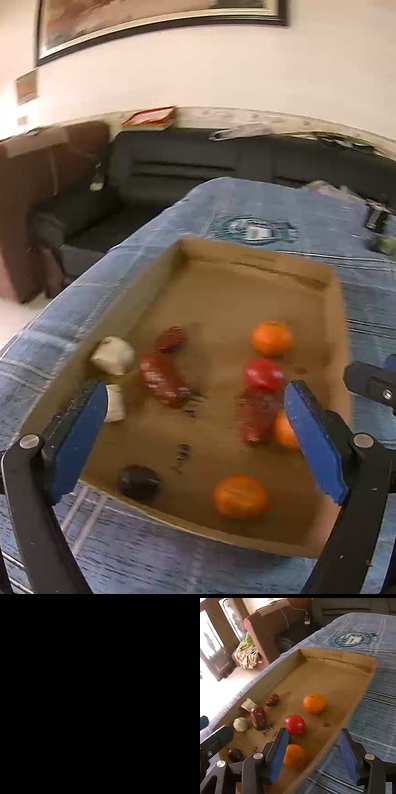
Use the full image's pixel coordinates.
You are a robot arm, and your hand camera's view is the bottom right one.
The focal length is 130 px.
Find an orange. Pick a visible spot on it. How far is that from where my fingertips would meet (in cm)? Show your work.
Where the fingertips would meet: at (313, 733), depth ≈ 12.9 cm
Orange: at (315, 703), depth ≈ 19.5 cm
Forward = object depth - fingertip depth = 19.5 - 12.9 = 6.6 cm
Right of the fingertips ≈ 0.3 cm
Down from the fingertips ≈ -2.7 cm
Total distance = sqrt(forward^2 + right^2 + down^2) = sqrt(6.6^2 + 0.3^2 + (-2.7)^2) = 7.1 cm
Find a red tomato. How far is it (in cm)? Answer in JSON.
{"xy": [295, 724], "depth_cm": 17.8}
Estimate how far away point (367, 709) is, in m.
0.191
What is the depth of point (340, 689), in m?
0.230
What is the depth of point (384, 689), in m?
0.205
